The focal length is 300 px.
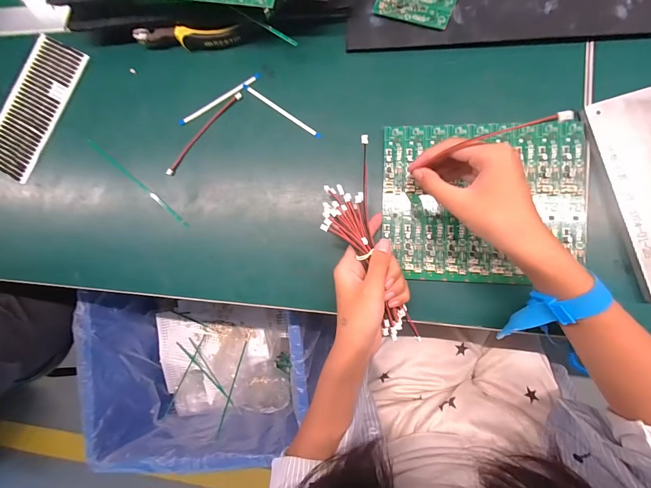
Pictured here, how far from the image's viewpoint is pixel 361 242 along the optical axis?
11.81 inches

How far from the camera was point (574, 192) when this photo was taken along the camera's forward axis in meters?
0.30

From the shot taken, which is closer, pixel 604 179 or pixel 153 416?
pixel 604 179

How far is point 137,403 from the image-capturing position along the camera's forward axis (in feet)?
1.98

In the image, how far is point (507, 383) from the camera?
1.436 feet

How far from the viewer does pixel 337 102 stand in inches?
13.84

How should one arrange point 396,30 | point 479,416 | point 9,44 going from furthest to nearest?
1. point 9,44
2. point 479,416
3. point 396,30

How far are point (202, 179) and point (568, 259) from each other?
38.1cm

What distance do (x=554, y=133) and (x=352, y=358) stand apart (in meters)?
0.30

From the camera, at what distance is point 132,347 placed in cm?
62.2

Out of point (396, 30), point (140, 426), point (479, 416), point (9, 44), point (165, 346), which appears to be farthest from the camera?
point (165, 346)

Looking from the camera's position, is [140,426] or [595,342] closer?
[595,342]

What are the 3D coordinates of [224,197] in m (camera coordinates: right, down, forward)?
(-0.123, -0.057, 0.369)

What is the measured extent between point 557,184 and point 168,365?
2.516 ft

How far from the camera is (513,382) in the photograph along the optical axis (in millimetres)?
436

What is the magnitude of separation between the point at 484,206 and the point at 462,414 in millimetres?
289

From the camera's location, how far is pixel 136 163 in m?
0.39

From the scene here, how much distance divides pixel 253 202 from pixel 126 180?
0.17 m

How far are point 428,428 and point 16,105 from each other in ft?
2.29

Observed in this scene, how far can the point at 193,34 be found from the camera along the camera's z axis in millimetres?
364

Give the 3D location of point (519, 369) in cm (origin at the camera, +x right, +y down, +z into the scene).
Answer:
(28.4, 18.4, 44.4)

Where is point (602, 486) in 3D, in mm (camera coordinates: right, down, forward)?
(302, 265, 331)

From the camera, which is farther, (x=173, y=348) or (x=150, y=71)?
(x=173, y=348)
